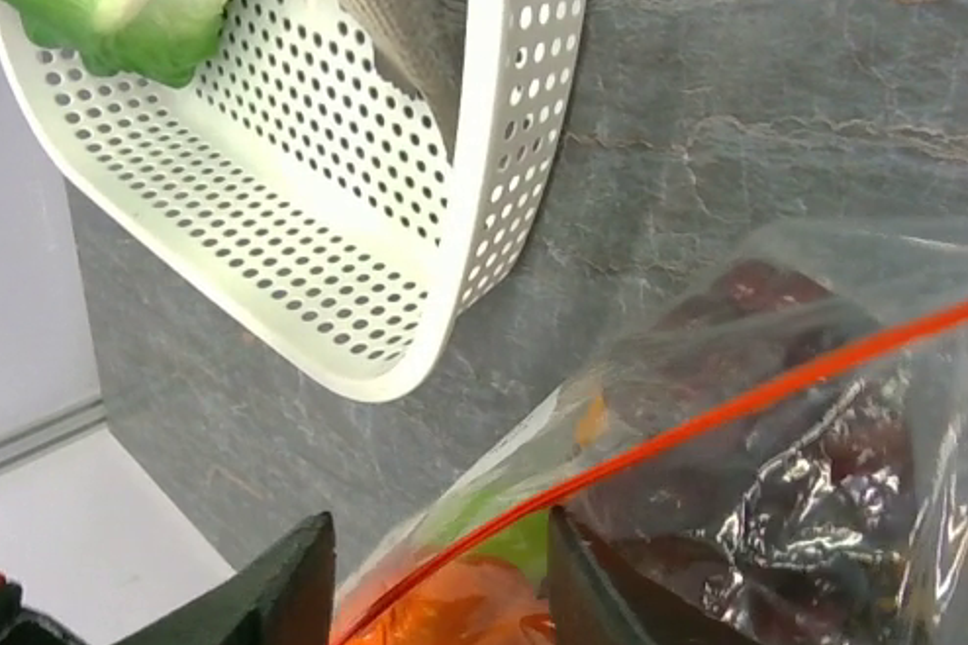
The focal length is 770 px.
**Question:** fingertips—the basket @ <289, 181> distance, in cm?
**Answer:** around 33.5 cm

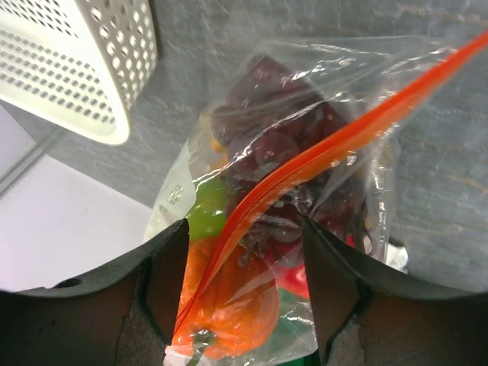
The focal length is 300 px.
**Question:** fingertips—the basket @ <78, 59> distance, in cm?
**Answer:** around 29.6 cm

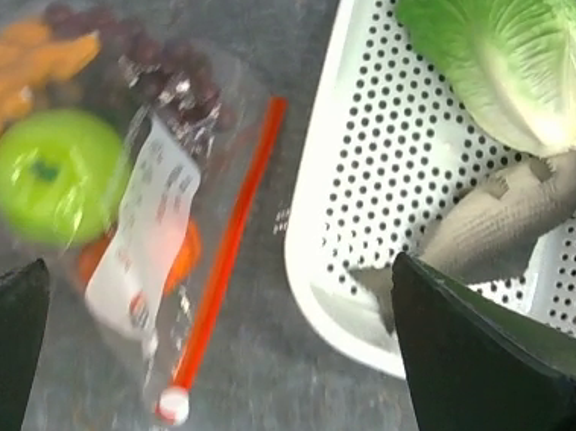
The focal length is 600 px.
**Question:** fingertips—the green apple @ <58, 164> distance, in cm?
**Answer:** around 18.7 cm

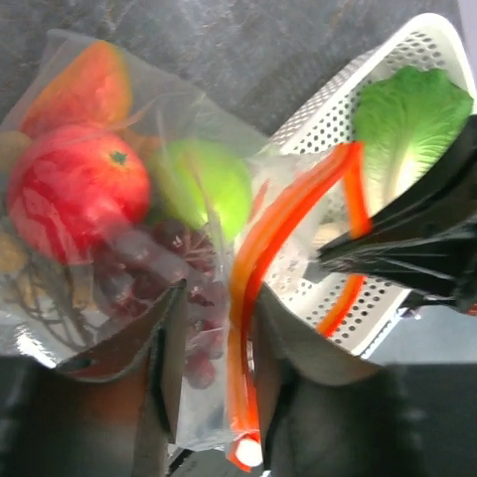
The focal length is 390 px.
**Question:** fingertips—the red apple @ <65, 183> distance, in cm?
**Answer:** around 10.1 cm

